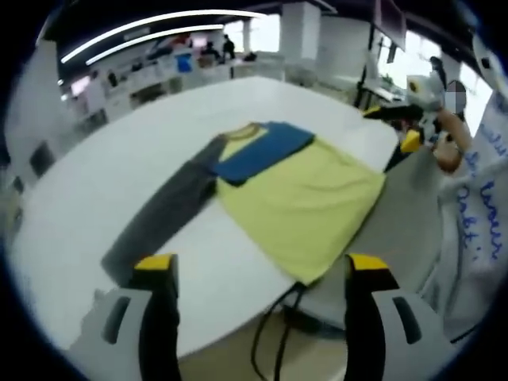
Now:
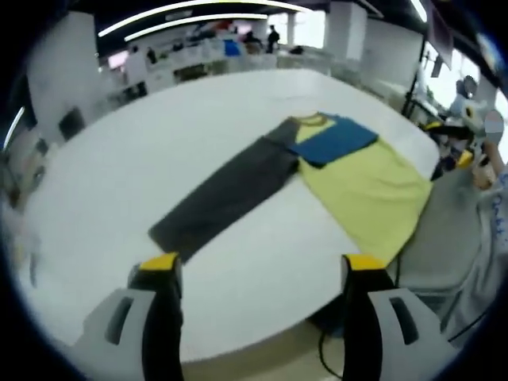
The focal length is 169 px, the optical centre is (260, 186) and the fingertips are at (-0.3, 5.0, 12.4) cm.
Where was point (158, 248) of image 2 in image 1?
[109, 276]
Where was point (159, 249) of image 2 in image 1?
[108, 277]
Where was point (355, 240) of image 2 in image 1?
[274, 259]
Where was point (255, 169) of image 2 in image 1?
[166, 202]
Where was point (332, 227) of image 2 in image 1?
[247, 248]
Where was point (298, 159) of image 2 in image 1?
[215, 180]
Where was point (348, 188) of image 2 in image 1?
[268, 203]
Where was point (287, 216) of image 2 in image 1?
[201, 241]
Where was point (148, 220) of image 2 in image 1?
[99, 251]
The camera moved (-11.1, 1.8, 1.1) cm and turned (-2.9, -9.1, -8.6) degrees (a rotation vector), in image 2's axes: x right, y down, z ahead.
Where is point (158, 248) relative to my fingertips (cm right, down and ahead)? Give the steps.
In image 1: (109, 276)
Lens distortion: too large to triangulate
Depth by eye ≈ 21.6 cm
Right of the camera ≈ -15.8 cm
Down from the camera ≈ 9.6 cm
Offset = (right, down, depth) - fingertips = (-15.8, 9.6, 21.6) - (-0.3, 5.0, 12.4) = (-15.5, 4.6, 9.2) cm
Is that point where the fingertips would close? no
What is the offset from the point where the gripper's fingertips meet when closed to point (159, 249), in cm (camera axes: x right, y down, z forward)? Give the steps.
In image 1: (108, 277)
Lens distortion: too large to triangulate
Depth by eye ≈ 21.4 cm
Right of the camera ≈ -15.4 cm
Down from the camera ≈ 9.7 cm
Offset = (right, down, depth) - fingertips = (-15.4, 9.7, 21.4) - (-0.3, 5.0, 12.4) = (-15.1, 4.7, 9.0) cm
Is that point where the fingertips would close? no
